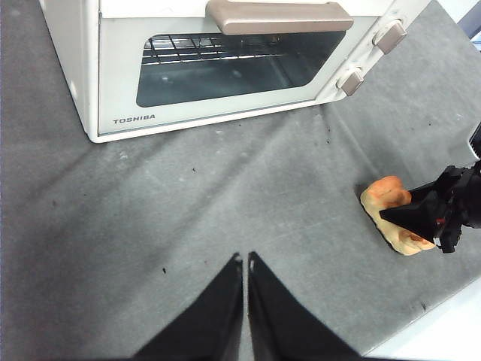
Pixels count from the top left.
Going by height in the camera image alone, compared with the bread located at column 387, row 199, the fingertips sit lower.
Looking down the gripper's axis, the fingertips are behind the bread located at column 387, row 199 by 29 cm.
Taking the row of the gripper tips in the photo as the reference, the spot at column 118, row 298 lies below it.
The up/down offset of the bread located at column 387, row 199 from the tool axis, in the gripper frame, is 11 cm down.
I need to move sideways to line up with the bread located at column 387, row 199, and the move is 18 cm to the right.
